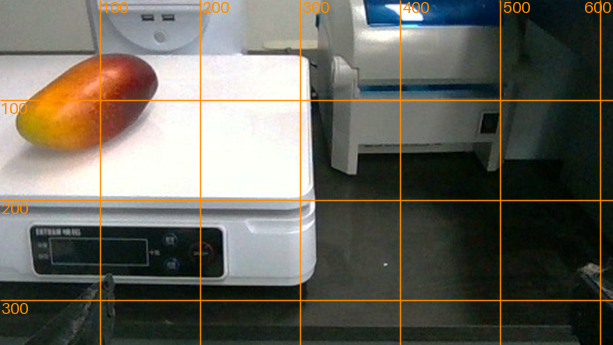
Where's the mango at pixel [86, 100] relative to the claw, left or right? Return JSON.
{"answer": "left"}

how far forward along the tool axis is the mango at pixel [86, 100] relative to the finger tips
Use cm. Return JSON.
{"answer_cm": 28.9}

